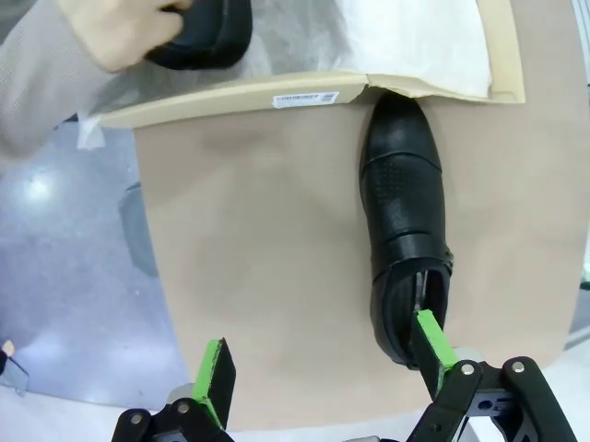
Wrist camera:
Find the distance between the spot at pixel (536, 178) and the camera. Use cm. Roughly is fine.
35 cm
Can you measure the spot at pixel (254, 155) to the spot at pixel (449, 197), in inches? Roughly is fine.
9 in
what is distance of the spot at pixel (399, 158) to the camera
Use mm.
298 mm
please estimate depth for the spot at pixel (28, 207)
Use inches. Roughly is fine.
45 in
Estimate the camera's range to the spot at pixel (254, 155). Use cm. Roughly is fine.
33 cm
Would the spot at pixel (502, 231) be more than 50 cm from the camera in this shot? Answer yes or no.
no
